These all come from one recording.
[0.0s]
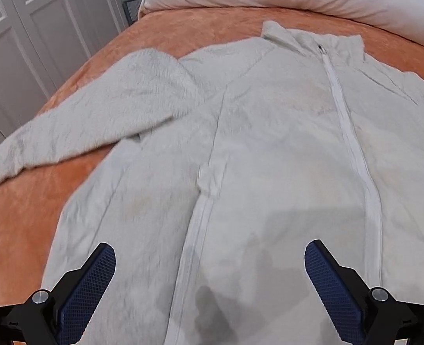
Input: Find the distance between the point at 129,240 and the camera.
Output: 7.5 inches
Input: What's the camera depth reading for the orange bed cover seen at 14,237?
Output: 9.4 inches
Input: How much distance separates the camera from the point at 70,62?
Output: 41.9 inches
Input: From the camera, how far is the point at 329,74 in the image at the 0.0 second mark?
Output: 13.0 inches
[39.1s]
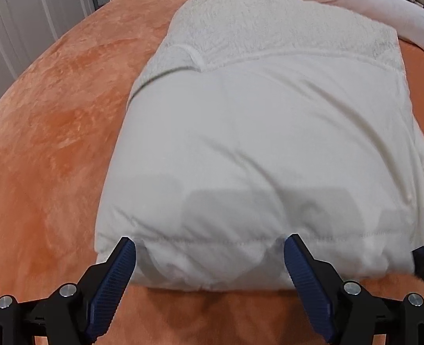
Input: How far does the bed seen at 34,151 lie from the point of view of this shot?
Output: 10.4 inches
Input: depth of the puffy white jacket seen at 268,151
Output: 4.5 inches
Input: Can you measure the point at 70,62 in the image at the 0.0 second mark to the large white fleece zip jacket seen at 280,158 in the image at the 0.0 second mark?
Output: 52.4 inches
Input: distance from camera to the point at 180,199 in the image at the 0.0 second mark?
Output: 8.1 inches
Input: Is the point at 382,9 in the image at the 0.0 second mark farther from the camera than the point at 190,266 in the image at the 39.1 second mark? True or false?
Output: true
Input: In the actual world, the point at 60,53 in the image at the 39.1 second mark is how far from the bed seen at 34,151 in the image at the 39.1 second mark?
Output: 12.7 inches
